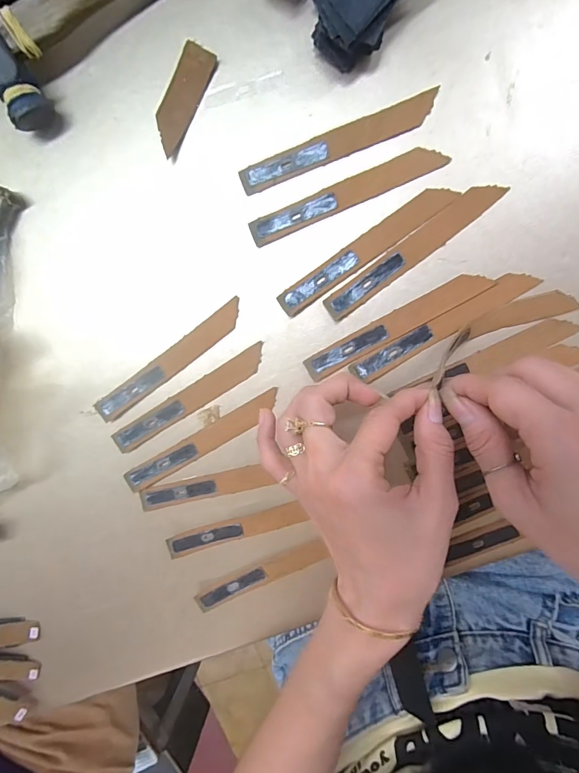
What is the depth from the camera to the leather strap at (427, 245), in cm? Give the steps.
Opposite edges: (330, 315), (496, 185)
Real size across the view ≈ 13.3 cm
Size in pixels = √((496 - 330)² + (315 - 185)²) = 211 px
Focal length ≈ 400 px
Distance = focal length × real size / size in pixels = 400 × 13.3 / 211 = 25.2 cm
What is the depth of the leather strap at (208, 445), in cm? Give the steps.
Opposite edges: (128, 486), (275, 400)
Real size across the view ≈ 12.0 cm
Size in pixels = √((275 - 128)² + (486 - 400)²) = 170 px
Distance = focal length × real size / size in pixels = 400 × 12.0 / 170 = 28.2 cm
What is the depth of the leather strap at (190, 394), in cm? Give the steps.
Opposite edges: (117, 445), (261, 354)
Real size across the view ≈ 12.0 cm
Size in pixels = √((261 - 117)² + (445 - 354)²) = 170 px
Distance = focal length × real size / size in pixels = 400 × 12.0 / 170 = 28.2 cm
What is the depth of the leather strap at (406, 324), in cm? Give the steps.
Opposite edges: (308, 371), (483, 277)
Real size across the view ≈ 13.0 cm
Size in pixels = √((483 - 308)² + (371 - 277)²) = 199 px
Distance = focal length × real size / size in pixels = 400 × 13.0 / 199 = 26.1 cm
